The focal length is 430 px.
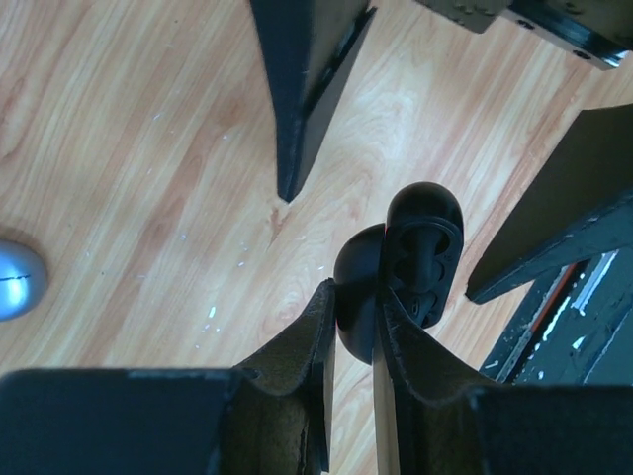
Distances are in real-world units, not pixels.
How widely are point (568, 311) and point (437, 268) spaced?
280 millimetres

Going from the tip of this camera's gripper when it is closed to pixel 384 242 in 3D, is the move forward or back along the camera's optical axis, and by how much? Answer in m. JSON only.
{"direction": "back", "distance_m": 0.026}

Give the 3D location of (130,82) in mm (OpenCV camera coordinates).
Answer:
(-108, -90, 261)

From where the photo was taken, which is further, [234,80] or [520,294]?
[520,294]

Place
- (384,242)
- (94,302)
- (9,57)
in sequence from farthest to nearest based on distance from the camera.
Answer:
(94,302) → (9,57) → (384,242)

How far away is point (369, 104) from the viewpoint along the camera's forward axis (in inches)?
11.12

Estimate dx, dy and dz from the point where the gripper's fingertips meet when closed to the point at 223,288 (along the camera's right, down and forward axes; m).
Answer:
(-0.076, 0.015, 0.146)

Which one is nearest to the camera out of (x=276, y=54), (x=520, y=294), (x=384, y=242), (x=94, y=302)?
(x=276, y=54)

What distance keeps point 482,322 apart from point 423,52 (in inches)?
8.15

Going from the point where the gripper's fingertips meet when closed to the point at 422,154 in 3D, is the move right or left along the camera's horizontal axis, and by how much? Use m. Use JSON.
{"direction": "right", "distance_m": 0.061}

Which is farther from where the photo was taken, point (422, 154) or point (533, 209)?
point (422, 154)

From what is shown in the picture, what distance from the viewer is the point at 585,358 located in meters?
0.353

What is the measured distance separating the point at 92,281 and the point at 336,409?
0.632 feet

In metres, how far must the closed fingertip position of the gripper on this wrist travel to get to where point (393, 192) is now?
0.162

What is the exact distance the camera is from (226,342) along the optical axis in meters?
0.303

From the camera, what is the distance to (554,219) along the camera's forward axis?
117mm

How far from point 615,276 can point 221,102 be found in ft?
1.122

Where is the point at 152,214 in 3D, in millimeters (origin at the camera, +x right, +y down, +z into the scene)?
(-101, -14, 278)

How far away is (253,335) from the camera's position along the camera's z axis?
30.5cm

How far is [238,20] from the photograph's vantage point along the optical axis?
0.859 feet

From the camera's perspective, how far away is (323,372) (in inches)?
3.06

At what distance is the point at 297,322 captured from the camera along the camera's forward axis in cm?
10.4

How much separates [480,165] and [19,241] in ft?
0.990

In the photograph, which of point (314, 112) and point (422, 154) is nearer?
point (314, 112)

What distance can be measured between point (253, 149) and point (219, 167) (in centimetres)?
2.4

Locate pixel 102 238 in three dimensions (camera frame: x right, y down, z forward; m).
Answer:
(-0.131, 0.001, 0.277)

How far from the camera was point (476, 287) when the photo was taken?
150 mm
